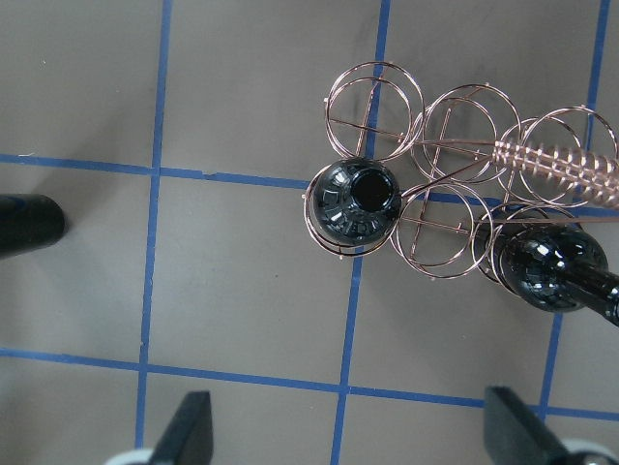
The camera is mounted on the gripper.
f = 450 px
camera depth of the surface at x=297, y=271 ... 0.52m.
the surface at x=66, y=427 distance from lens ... 0.56m.
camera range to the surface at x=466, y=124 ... 0.50m.
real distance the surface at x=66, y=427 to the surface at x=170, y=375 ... 0.15m.
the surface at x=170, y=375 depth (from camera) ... 0.54m.
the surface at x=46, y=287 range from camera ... 0.54m.
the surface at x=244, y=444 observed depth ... 0.55m.
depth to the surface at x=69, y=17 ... 0.50m.
